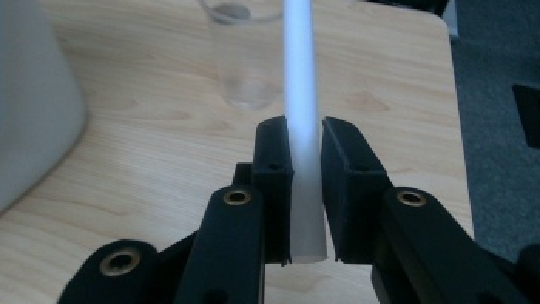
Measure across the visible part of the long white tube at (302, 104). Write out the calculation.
Physical span ≈ 1.1 cm
Opposite edges: (286, 105), (317, 104)
Apparent span = √((317 − 286)² + (105 − 104)²) = 31 px
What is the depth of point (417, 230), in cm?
6.1
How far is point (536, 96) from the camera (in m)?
1.226
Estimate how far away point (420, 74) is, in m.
0.331
